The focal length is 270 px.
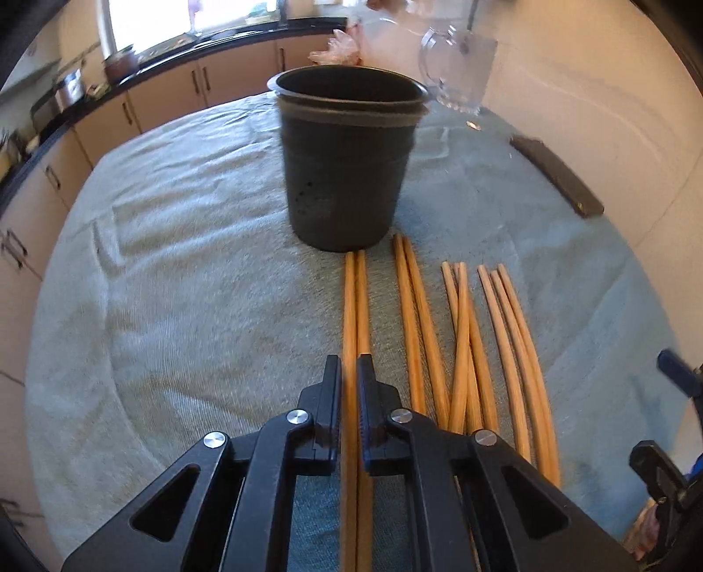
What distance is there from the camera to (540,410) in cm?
11.7

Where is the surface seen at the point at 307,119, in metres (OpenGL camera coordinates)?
(-0.018, 0.074, -0.097)

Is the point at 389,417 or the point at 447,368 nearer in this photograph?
the point at 389,417

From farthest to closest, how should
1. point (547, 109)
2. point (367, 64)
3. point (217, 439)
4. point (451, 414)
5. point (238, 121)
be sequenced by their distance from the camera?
point (367, 64) → point (547, 109) → point (238, 121) → point (451, 414) → point (217, 439)

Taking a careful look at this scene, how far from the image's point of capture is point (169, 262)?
0.535 feet

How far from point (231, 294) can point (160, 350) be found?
59 mm

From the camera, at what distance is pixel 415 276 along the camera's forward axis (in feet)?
0.530

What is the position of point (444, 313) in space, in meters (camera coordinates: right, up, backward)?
(0.057, -0.012, -0.155)

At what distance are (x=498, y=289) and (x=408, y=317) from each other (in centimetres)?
7.2

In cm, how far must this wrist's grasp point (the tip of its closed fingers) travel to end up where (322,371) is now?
1.5

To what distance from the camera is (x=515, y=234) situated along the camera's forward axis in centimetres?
19.5

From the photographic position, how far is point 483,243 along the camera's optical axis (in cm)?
18.7

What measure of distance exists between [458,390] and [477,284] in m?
0.077

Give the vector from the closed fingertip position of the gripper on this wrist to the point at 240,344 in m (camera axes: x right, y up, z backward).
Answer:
(-0.060, 0.007, -0.008)

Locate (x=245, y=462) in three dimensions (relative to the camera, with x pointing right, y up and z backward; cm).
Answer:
(-3.0, -5.0, -6.4)

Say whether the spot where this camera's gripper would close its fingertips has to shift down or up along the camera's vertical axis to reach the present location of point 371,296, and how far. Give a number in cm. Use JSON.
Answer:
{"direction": "up", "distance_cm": 3.3}

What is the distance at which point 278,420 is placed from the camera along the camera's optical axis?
0.077 metres

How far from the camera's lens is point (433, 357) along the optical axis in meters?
0.135

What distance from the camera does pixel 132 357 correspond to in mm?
126

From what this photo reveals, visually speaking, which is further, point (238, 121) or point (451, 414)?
point (238, 121)

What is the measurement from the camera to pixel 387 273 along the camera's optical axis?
0.167 metres

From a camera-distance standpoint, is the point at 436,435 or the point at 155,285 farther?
the point at 155,285

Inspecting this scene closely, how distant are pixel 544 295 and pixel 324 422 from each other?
0.181 m

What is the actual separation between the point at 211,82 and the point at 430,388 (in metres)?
1.405

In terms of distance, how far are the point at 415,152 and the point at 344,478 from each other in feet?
0.921

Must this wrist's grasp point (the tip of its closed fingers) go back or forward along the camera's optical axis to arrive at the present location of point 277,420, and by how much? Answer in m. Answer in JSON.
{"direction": "back", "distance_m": 0.054}

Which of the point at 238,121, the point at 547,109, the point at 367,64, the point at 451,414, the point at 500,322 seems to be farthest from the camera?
the point at 367,64
